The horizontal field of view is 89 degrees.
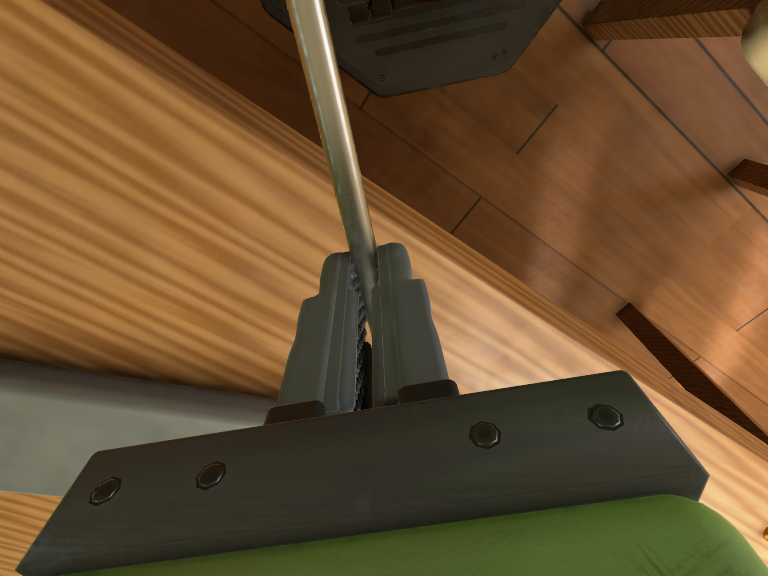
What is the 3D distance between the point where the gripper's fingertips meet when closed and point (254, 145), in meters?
0.120

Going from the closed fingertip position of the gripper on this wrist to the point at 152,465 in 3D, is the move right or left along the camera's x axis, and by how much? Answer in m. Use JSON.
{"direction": "left", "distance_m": 0.034}

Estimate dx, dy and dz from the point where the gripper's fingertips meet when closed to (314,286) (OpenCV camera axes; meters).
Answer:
(-0.042, 0.002, 0.114)

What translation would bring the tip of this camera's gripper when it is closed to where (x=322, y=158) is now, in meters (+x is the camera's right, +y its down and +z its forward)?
(-0.035, -0.082, 0.104)

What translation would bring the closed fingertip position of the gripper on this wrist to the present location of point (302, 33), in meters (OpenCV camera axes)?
(-0.017, -0.065, -0.049)

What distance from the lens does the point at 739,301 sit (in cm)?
121.3

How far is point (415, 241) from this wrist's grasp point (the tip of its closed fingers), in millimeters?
105

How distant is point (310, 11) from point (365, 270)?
78mm

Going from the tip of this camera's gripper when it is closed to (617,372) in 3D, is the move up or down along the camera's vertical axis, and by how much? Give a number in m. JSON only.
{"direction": "down", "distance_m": 0.017}

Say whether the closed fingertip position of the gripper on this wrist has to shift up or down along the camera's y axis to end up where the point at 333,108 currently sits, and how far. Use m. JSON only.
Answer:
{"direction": "up", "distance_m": 0.049}

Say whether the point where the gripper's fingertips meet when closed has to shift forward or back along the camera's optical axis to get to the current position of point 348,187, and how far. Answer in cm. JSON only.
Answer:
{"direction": "back", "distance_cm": 2.7}

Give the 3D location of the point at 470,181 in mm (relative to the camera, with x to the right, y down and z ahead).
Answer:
(217, -268, 984)

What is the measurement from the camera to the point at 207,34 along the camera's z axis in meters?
0.804

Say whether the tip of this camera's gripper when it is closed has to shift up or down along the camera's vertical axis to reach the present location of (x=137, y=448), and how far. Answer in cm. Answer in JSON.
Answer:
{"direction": "down", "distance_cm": 3.2}

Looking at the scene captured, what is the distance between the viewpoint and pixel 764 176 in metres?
0.916

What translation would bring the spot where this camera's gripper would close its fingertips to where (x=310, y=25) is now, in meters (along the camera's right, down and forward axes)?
(-0.014, -0.066, -0.050)

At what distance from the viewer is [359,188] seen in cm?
12.8

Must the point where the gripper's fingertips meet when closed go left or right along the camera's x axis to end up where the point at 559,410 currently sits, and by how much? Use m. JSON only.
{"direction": "right", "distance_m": 0.032}
